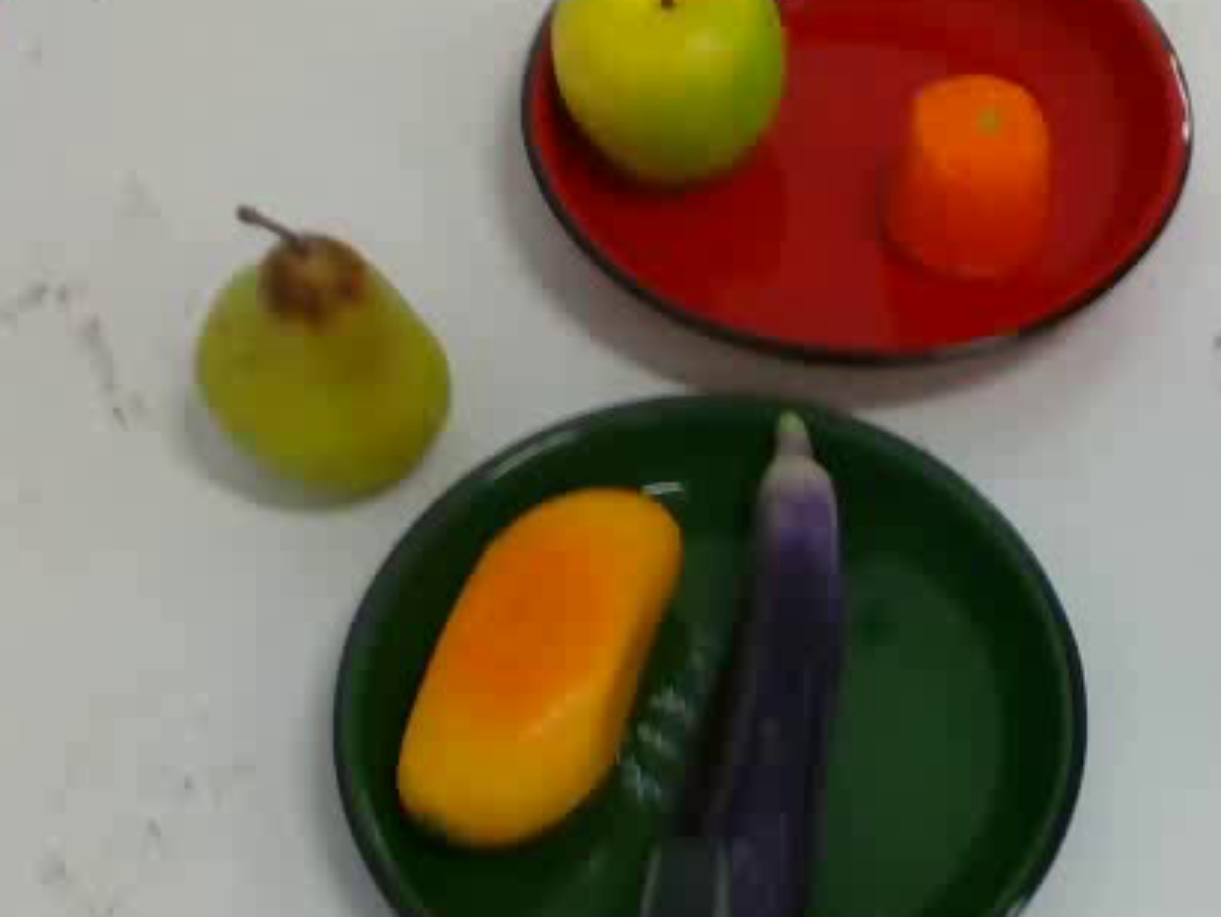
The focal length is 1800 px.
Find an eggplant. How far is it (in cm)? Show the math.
Location: (778, 698)
Endpoints: (716, 703), (831, 719)
Size in the image = sqrt((831 - 716)^2 + (719 - 703)^2) = 116 px
True size ≈ 3.4 cm
Distance from the camera = focal length * true size / size in the image = 1800 * 3.4 / 116 = 52.8 cm
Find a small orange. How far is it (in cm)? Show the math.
Location: (969, 195)
Endpoints: (954, 275), (994, 76)
Size in the image = sqrt((994 - 954)^2 + (275 - 76)^2) = 203 px
True size ≈ 6.8 cm
Distance from the camera = focal length * true size / size in the image = 1800 * 6.8 / 203 = 60.3 cm
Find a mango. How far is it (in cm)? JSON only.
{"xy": [513, 736], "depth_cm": 50.1}
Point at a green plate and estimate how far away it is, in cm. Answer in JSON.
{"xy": [957, 751], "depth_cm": 55.5}
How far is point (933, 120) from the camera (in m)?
0.62
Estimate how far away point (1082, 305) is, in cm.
60.9
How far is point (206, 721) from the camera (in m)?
0.55
